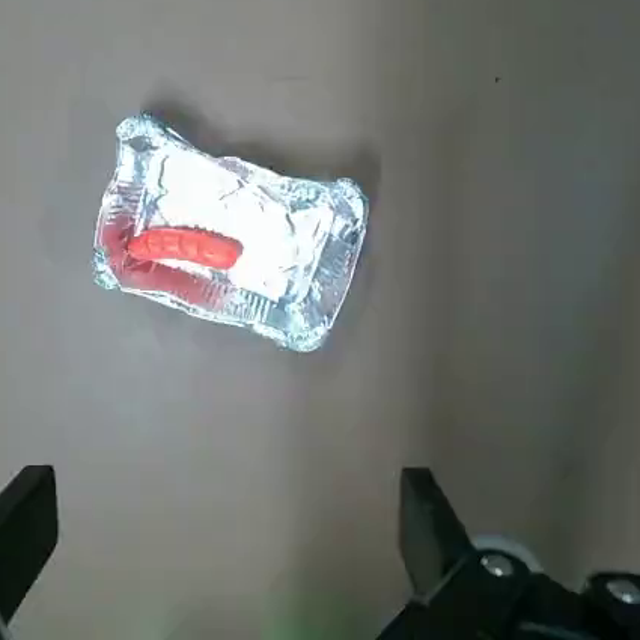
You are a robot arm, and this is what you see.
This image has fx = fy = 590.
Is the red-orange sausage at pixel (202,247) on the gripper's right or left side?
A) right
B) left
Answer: B) left
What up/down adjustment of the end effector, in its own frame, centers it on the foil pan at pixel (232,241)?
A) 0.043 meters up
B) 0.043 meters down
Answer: A) 0.043 meters up
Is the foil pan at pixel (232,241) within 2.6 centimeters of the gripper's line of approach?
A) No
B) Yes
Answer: A) No
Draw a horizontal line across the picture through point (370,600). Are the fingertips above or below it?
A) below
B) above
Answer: B) above
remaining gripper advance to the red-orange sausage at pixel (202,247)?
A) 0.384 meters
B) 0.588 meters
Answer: A) 0.384 meters
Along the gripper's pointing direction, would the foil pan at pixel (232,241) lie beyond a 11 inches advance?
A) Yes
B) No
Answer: A) Yes
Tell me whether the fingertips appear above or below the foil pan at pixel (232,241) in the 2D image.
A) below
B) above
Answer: A) below
